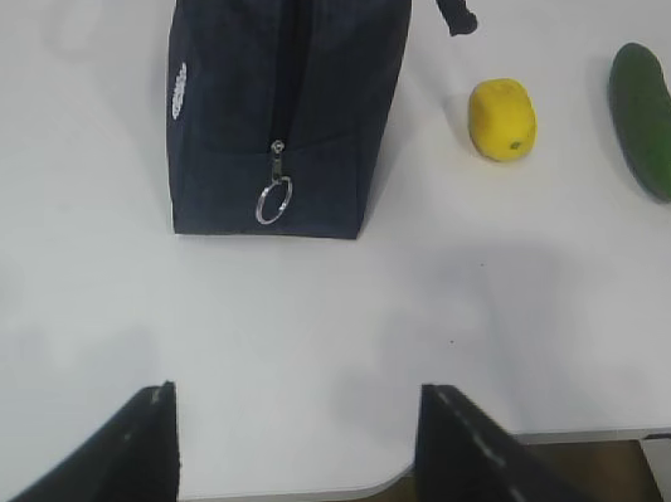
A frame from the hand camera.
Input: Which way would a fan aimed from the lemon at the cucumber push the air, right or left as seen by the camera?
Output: Right.
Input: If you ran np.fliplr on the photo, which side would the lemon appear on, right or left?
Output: Left.
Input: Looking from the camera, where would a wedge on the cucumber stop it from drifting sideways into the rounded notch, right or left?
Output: Left.
